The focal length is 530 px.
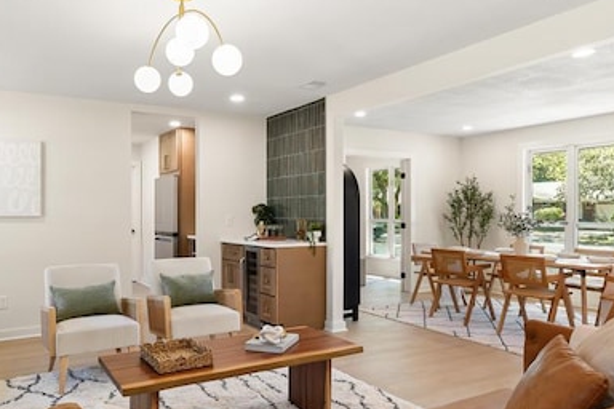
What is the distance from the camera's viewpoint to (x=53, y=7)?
289cm

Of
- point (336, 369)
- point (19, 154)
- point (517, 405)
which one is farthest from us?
point (19, 154)

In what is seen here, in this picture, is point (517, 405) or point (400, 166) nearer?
point (517, 405)

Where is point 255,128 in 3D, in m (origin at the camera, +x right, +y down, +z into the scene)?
(-0.65, -0.95, 6.48)

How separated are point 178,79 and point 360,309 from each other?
14.5 ft

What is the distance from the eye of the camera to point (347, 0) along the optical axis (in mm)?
2878

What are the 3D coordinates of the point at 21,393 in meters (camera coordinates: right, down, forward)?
(-1.89, 1.25, 3.49)

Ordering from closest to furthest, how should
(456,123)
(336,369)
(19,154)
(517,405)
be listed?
1. (517,405)
2. (336,369)
3. (19,154)
4. (456,123)

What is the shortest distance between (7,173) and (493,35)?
445 cm

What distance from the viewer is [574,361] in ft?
5.73

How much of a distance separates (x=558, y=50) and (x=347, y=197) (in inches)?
134

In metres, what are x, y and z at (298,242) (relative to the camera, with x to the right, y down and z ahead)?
(-0.10, 0.39, 5.62)

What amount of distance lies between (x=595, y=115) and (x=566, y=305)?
9.54 feet

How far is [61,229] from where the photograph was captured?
5281 mm

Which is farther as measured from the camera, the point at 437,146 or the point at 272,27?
the point at 437,146

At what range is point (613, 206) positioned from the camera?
6856 millimetres

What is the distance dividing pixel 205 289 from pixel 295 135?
224cm

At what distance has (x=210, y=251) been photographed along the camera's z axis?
6.20m

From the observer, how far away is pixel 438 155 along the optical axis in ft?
27.7

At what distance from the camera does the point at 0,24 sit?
317cm

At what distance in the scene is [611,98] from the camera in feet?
18.8

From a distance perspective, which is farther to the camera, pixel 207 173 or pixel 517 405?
pixel 207 173

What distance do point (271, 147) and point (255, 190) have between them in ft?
1.86
